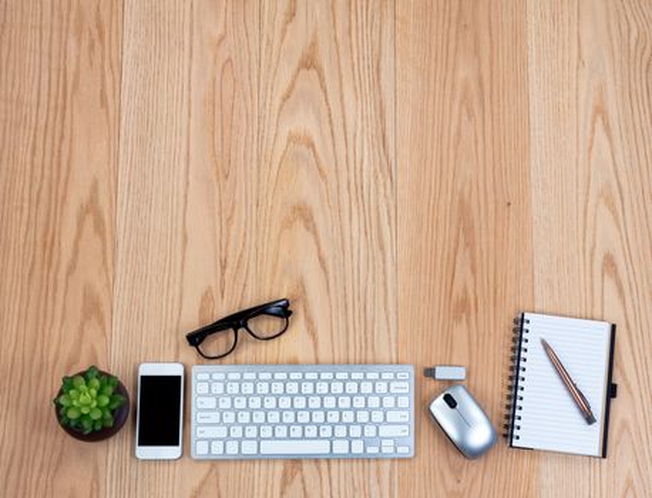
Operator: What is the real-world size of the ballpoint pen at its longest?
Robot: 0.13 meters
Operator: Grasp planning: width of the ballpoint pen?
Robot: 0.01 meters
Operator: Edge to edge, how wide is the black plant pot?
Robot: 0.09 meters
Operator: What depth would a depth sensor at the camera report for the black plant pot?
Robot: 1.39 meters
